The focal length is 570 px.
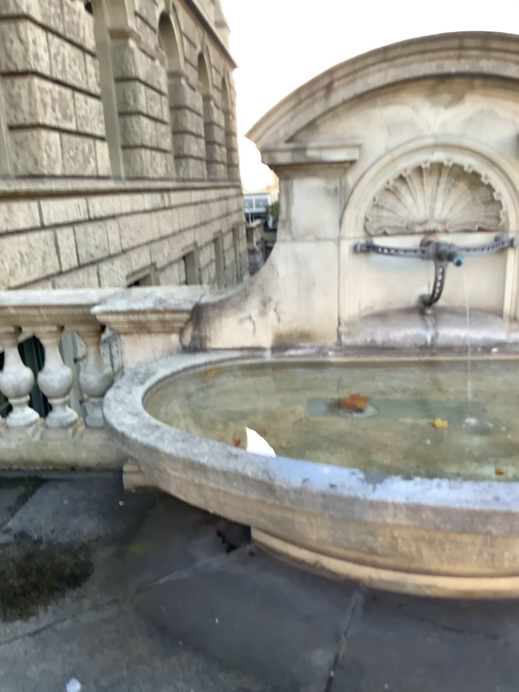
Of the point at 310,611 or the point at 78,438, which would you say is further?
the point at 78,438

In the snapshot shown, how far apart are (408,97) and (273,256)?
0.96m

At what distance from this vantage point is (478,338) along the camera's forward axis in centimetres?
283

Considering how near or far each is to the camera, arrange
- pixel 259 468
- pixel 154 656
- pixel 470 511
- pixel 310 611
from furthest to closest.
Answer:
pixel 310 611, pixel 154 656, pixel 259 468, pixel 470 511

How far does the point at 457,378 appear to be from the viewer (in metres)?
2.91

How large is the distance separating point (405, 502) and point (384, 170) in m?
1.73

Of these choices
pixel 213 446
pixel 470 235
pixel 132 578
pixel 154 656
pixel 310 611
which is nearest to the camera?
pixel 213 446

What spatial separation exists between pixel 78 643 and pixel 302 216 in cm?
207

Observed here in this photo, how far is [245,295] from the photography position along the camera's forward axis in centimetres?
296

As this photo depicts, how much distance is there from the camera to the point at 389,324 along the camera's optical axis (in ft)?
9.60

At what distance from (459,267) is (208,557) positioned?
1.87m

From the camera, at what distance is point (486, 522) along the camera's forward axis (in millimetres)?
1548

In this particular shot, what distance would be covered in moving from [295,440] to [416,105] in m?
1.69

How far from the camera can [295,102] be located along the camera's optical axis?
251 centimetres

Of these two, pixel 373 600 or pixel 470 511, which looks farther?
pixel 373 600

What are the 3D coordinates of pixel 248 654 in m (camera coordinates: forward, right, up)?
(2.03, -0.03, -1.13)

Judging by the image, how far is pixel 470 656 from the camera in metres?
1.97

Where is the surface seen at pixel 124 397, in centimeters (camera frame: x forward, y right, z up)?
(238, -56, -25)

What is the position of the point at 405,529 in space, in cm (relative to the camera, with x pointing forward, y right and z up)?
(164, 43, -55)

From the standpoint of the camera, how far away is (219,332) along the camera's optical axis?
2996mm

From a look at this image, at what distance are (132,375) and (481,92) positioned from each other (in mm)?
2041

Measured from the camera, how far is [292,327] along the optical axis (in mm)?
2947
